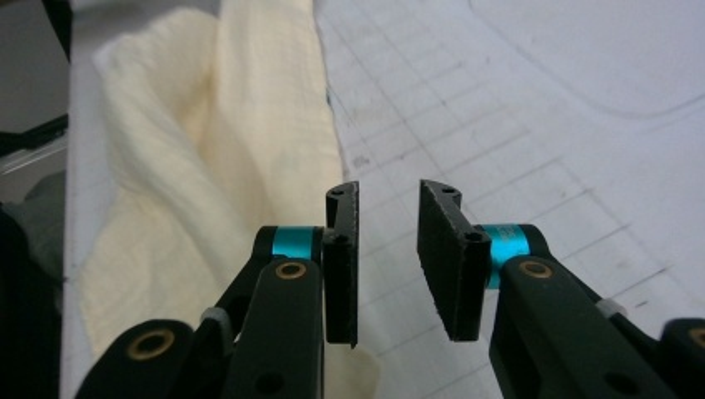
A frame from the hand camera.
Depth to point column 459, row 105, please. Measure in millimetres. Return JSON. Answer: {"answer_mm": 189}
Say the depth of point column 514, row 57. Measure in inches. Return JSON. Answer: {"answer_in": 7.8}
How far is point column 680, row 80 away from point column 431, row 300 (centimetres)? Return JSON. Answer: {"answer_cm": 16.1}
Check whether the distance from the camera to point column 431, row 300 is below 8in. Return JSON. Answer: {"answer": true}
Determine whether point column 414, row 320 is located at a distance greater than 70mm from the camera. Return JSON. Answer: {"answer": true}
